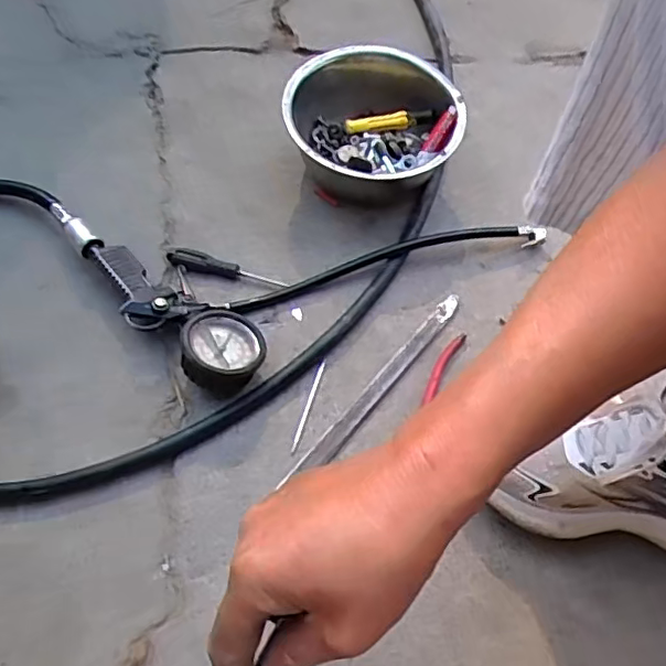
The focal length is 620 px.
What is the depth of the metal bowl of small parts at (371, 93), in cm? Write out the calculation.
Edges: (282, 118), (467, 118)
Real size ≈ 20.4 cm
Size in the image = 467 − 282 = 185 px
Depth = focal length × real size / size in the image = 620 × 20.4 / 185 = 68.4 cm
